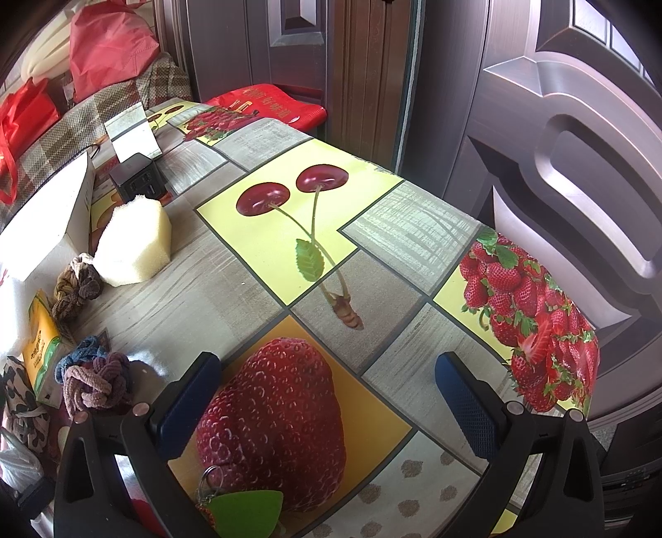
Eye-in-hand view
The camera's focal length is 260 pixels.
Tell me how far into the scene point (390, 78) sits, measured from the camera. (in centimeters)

22.1 centimeters

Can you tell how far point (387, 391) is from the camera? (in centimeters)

10.2 centimeters

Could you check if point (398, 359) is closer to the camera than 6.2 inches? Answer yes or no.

yes

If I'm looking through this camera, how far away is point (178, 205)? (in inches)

7.0 inches

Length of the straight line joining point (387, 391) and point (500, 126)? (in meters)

0.374 meters

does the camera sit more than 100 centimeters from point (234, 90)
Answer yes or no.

no

